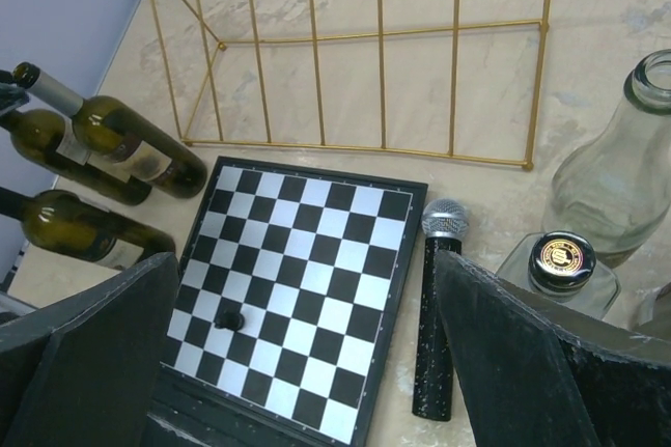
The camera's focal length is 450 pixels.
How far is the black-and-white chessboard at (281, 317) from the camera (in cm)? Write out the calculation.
Actual span ≈ 31.2 cm
Opposite edges: (257, 418), (318, 170)
Span in pixels = sqrt((318 - 257)^2 + (418 - 170)^2) = 255 px
Depth = focal length * actual span / span in pixels = 450 * 31.2 / 255 = 55.1 cm
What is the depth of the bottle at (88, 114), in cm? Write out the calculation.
Actual span ≈ 28.5 cm
Opposite edges: (17, 67), (200, 189)
Span in pixels = sqrt((200 - 17)^2 + (189 - 67)^2) = 220 px
Depth = focal length * actual span / span in pixels = 450 * 28.5 / 220 = 58.3 cm
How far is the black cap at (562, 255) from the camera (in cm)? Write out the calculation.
Actual span ≈ 3.3 cm
Opposite edges: (562, 231), (562, 296)
Span in pixels = 296 - 231 = 65 px
Depth = focal length * actual span / span in pixels = 450 * 3.3 / 65 = 22.8 cm
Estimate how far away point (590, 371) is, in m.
0.071
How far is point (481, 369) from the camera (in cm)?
11.4
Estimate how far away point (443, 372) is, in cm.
44.8
